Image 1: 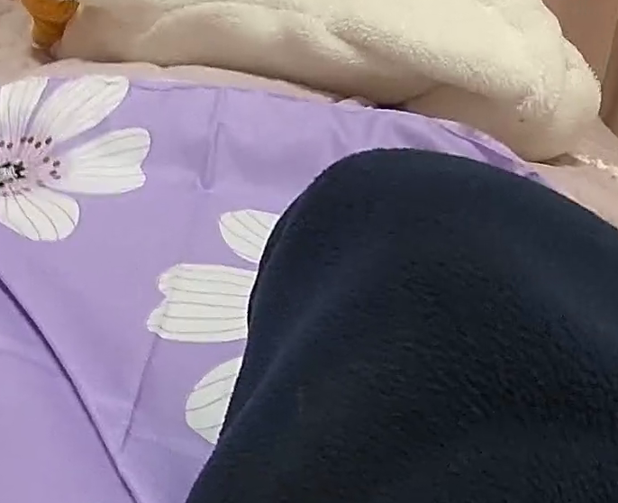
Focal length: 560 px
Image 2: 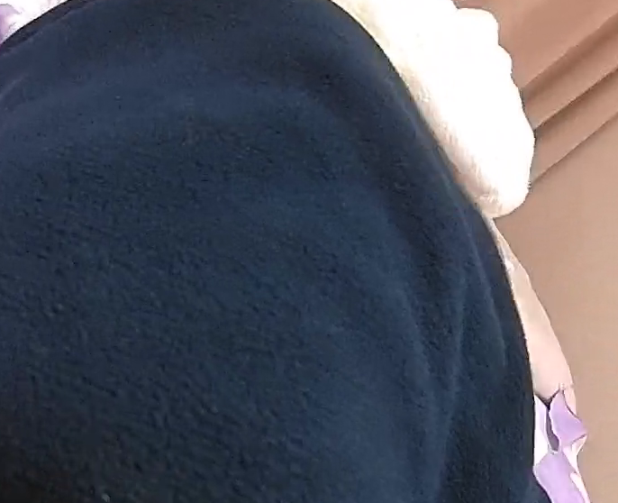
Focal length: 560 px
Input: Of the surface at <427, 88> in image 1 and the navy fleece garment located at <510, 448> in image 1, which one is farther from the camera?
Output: Between the navy fleece garment located at <510, 448> in image 1 and the surface at <427, 88> in image 1, the more distant from the lens is the surface at <427, 88> in image 1.
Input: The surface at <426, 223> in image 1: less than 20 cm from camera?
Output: Yes.
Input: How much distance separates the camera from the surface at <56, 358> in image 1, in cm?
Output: Looking through the camera, the surface at <56, 358> in image 1 is about 22.0 cm away.
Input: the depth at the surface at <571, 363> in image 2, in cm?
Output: Looking through the camera, the surface at <571, 363> in image 2 is about 126.9 cm away.
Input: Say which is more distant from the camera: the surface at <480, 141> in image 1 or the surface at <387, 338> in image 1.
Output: Of the two, the surface at <480, 141> in image 1 and the surface at <387, 338> in image 1, the farther is the surface at <480, 141> in image 1.
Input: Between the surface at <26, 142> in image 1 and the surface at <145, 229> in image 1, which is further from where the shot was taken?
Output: From the camera's viewpoint, the farther of the surface at <145, 229> in image 1 and the surface at <26, 142> in image 1 is the surface at <26, 142> in image 1.
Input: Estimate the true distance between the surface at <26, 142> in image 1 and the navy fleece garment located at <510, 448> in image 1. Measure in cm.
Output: Going straight from the surface at <26, 142> in image 1 to the navy fleece garment located at <510, 448> in image 1 covers 42.8 cm.
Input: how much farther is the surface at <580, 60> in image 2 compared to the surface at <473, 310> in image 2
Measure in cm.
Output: Relative to the camera, the surface at <580, 60> in image 2 is deeper than the surface at <473, 310> in image 2 by 123.6 cm.
